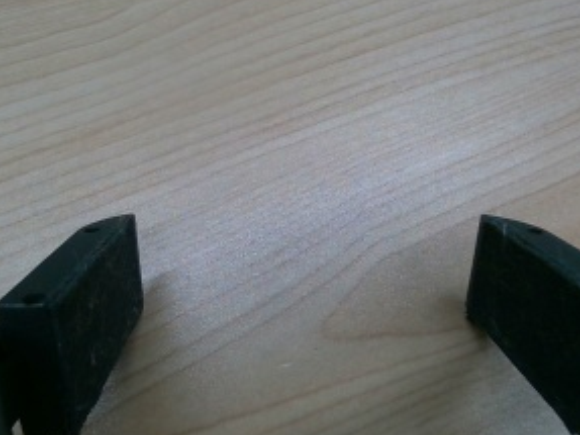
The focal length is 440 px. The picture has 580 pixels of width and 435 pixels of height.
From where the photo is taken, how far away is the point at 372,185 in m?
0.123

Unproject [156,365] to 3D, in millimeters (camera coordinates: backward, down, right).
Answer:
(-98, 34, -30)

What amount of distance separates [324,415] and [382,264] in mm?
39

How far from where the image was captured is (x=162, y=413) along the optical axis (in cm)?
9.3

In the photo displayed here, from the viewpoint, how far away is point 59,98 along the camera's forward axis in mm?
132

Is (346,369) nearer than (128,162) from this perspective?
Yes

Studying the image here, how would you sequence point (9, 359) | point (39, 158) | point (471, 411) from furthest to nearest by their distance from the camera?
1. point (39, 158)
2. point (471, 411)
3. point (9, 359)

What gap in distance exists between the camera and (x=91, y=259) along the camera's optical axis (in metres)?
0.070

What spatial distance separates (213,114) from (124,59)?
39mm

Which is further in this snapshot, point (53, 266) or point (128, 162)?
point (128, 162)

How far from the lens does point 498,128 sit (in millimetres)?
135

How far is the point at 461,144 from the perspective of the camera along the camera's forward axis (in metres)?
0.131

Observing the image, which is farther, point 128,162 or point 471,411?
point 128,162

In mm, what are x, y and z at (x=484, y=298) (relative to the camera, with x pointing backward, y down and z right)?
(-92, 16, 39)

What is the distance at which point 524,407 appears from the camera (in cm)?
9.8

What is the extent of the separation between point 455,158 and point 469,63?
1.58 inches

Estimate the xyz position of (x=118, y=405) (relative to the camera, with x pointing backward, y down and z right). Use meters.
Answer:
(-0.093, 0.041, -0.038)

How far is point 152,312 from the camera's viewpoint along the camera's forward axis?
10.3cm

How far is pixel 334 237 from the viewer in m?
0.115

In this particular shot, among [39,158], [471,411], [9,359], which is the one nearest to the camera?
[9,359]

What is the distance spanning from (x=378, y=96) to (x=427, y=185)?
0.111 feet

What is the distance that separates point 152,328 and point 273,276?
32 mm

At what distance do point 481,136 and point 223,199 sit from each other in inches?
3.09
